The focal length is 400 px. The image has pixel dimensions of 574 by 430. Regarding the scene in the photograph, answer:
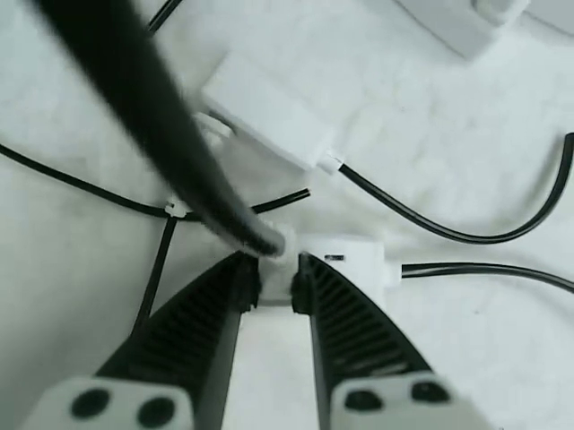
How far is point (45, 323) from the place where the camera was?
0.434ft

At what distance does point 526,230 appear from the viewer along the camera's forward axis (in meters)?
0.140

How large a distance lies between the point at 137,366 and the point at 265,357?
59 mm

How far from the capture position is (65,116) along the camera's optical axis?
0.444ft

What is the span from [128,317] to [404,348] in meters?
0.091

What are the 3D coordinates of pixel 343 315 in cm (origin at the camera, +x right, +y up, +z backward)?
(1.2, -2.6, -10.3)

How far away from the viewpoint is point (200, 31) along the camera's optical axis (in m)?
0.139

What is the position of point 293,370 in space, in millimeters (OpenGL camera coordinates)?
(-1, -52, -136)

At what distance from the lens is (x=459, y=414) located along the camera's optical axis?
0.237 feet

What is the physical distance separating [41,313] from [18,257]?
0.020 metres

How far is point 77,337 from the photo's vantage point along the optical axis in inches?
5.23

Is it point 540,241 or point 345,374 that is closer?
point 345,374

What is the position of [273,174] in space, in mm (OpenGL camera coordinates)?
(-7, 14, -138)

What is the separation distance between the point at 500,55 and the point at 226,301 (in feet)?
0.414

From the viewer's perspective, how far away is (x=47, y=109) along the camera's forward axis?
135mm

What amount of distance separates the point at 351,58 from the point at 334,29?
0.012m

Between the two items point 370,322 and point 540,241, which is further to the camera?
point 540,241

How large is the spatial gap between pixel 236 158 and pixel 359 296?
63 mm

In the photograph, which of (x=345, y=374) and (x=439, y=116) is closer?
(x=345, y=374)

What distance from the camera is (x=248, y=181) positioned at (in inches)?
5.41

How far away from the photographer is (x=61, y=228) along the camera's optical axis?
5.27 inches
